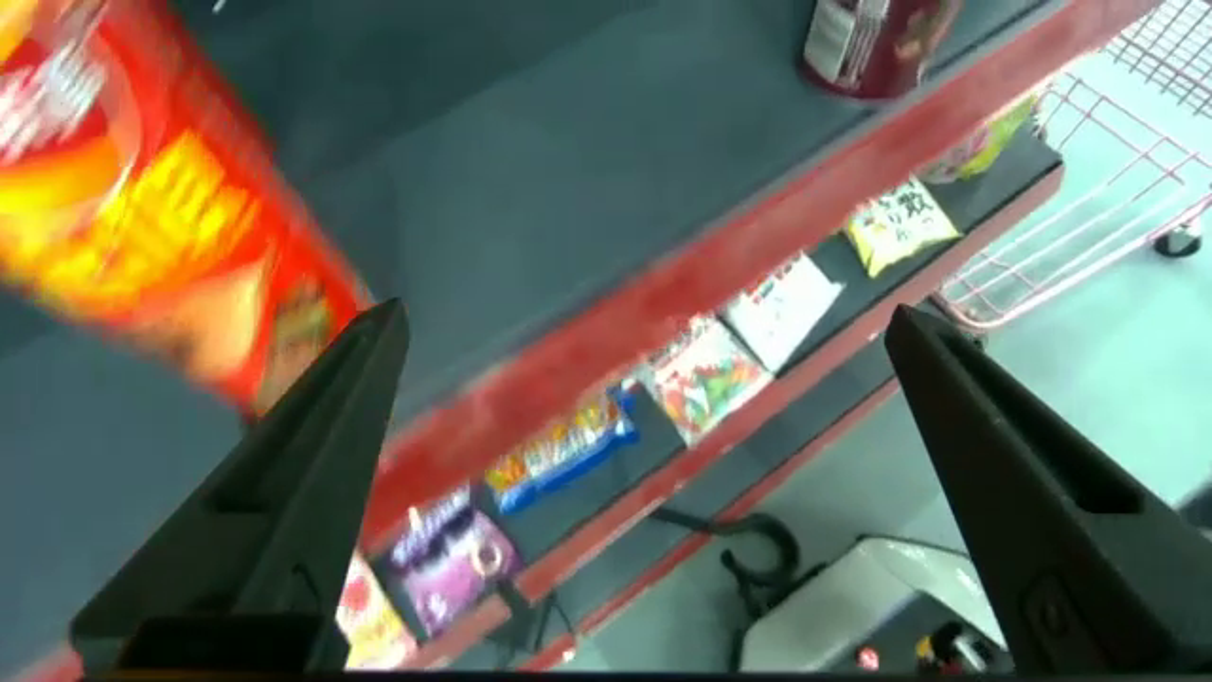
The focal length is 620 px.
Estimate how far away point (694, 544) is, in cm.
102.1
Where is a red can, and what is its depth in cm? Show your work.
Pixel: (873, 38)
Opposite edges: (803, 50), (934, 50)
Size in pixels = 934 - 803 = 131 px
Real size: about 6.0 cm
Distance from the camera = focal length * real size / size in pixels = 620 * 6.0 / 131 = 28.4 cm
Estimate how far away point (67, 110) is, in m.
0.122
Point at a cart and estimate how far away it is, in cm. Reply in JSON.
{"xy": [1129, 201], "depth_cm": 133.4}
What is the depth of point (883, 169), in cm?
32.5
